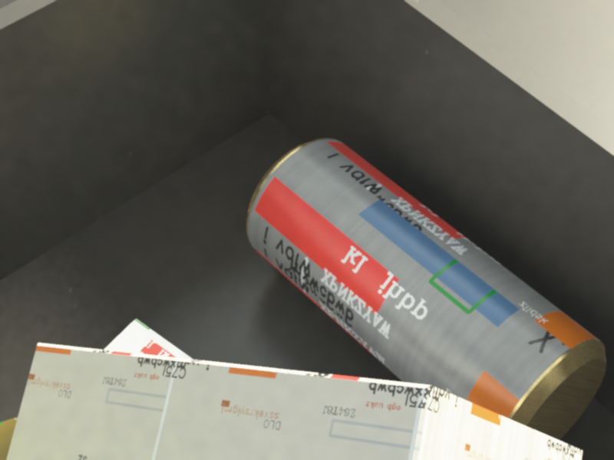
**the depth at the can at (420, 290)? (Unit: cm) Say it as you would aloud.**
Thirty-seven centimetres.

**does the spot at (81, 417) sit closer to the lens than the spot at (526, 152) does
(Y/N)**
Y.

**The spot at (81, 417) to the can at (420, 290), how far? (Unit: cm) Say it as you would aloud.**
Fourteen centimetres.

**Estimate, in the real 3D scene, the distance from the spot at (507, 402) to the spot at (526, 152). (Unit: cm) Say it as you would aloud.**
Eight centimetres.

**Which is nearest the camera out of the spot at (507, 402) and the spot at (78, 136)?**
The spot at (507, 402).

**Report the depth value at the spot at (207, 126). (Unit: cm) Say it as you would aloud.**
Forty-seven centimetres.

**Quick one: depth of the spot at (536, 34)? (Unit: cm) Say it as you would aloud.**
Fifty-three centimetres.

